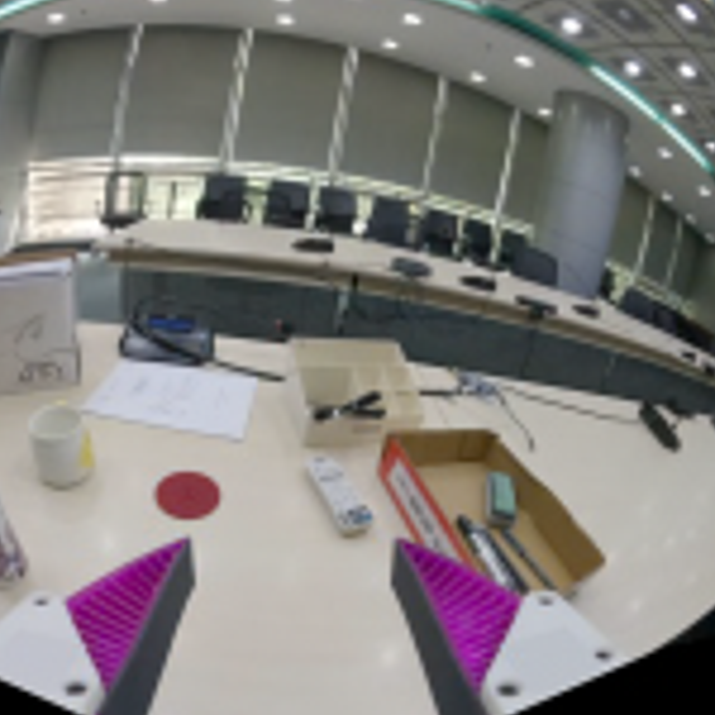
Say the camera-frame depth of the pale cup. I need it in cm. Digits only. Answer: 42.2
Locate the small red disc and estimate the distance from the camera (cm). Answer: (x=188, y=493), 51.0 cm
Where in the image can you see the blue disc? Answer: no blue disc in view
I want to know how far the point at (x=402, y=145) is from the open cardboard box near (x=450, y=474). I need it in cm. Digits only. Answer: 542.0
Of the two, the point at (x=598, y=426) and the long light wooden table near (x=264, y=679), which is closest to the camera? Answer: long light wooden table near (x=264, y=679)
